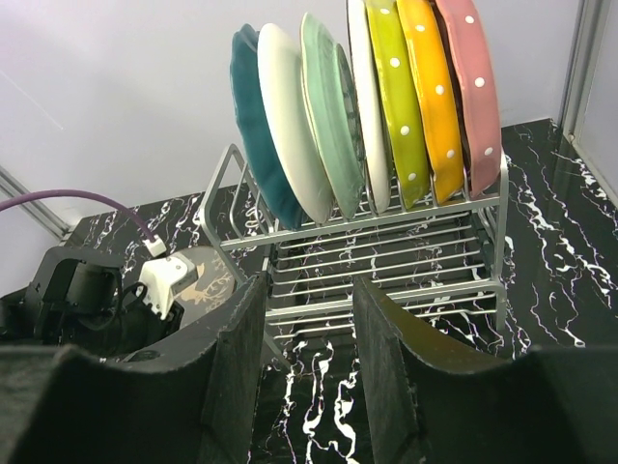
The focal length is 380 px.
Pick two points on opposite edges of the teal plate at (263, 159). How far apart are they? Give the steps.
Physical size ≈ 18.6 cm
Opposite edges: (235, 34), (286, 228)
Size in pixels = √((286 − 235)² + (228 − 34)²) = 201 px
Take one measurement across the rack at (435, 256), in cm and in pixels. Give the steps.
Physical size ≈ 30.8 cm
Opposite edges: (214, 246), (503, 253)
Size in pixels = √((503 − 214)² + (253 − 246)²) = 289 px
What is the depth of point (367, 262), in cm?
59.9
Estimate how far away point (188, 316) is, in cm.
61.0
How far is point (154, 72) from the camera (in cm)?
67.9
